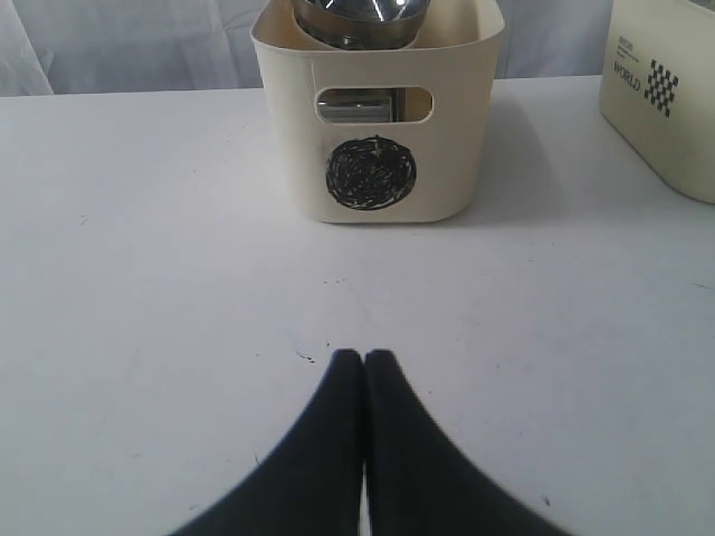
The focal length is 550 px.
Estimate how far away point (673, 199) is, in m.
0.46
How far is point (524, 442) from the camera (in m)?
0.28
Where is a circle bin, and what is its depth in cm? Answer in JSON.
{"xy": [403, 168], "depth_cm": 40.4}
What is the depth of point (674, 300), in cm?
36.0
